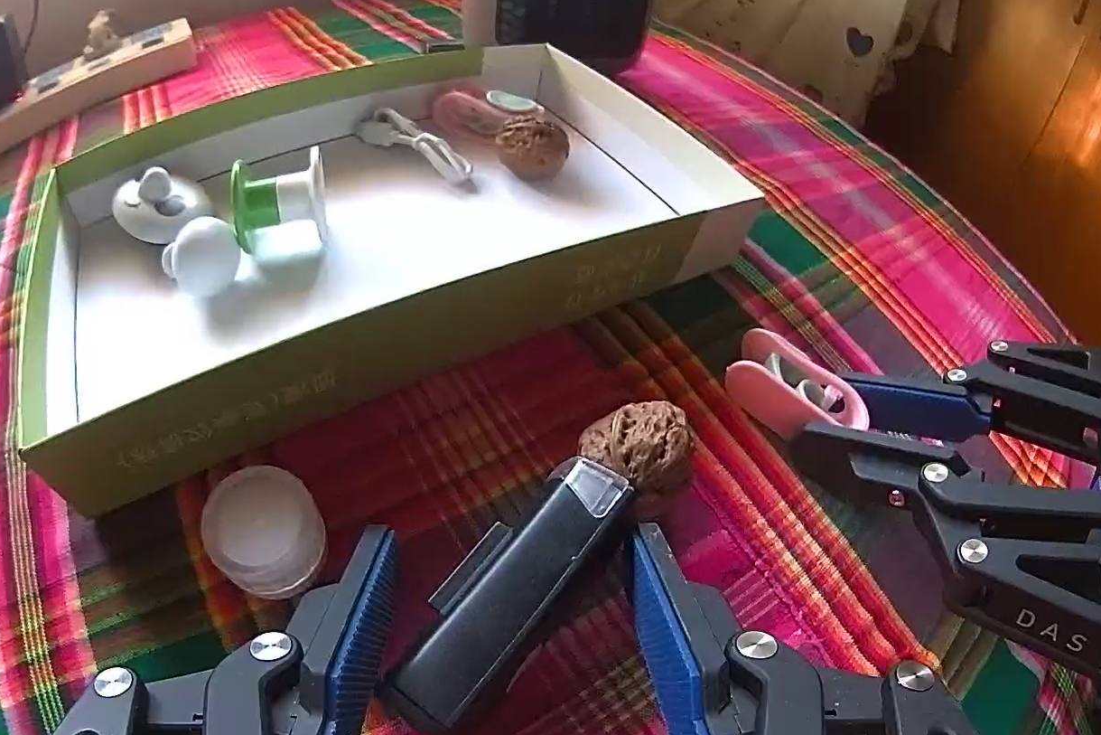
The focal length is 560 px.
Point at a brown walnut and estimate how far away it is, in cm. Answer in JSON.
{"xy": [640, 441], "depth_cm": 12.6}
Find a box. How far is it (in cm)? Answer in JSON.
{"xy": [364, 360], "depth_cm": 13.2}
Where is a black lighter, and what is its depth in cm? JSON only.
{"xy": [512, 622], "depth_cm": 9.8}
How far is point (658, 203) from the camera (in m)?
0.221
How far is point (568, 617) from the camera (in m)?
0.122
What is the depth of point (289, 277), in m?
0.173
